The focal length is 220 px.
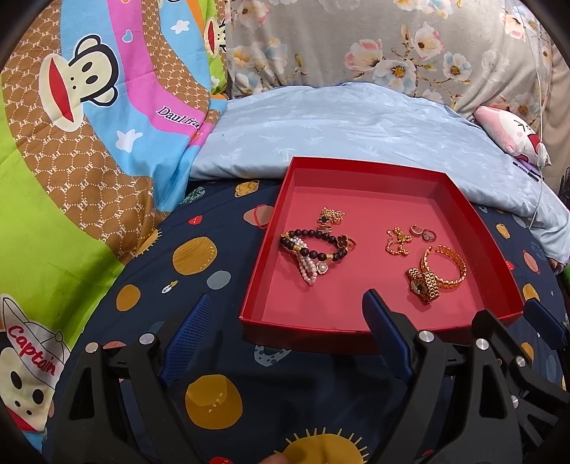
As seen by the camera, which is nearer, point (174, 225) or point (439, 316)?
point (439, 316)

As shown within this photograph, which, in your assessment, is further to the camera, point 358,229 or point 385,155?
point 385,155

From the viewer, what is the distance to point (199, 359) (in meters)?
0.146

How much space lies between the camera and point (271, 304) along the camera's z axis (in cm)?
18.5

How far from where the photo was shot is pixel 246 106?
0.654 meters

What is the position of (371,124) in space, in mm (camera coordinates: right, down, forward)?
(221, -276, 483)

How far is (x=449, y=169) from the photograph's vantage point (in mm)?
308

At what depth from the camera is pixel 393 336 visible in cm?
7.4

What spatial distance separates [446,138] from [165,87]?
0.786 metres

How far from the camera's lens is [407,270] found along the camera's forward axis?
0.655 feet

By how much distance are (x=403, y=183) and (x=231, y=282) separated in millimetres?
272

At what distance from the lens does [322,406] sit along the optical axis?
11.7 cm

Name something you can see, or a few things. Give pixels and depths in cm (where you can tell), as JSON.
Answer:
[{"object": "gold pendant chain", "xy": [330, 215]}, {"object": "gold watch", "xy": [423, 282], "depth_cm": 17.0}, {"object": "thin gold chain", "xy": [397, 242]}, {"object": "dark bead bracelet", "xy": [314, 244]}, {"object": "red shallow box", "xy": [474, 220]}, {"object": "pale blue pillow", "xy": [356, 135], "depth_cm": 40.9}]

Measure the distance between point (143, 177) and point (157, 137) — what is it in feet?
0.364

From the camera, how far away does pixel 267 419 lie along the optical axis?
0.365 ft

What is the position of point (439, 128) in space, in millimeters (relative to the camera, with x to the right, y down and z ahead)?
(532, -355, 555)

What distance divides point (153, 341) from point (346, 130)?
0.487 metres

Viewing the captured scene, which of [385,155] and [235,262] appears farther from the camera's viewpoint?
[385,155]
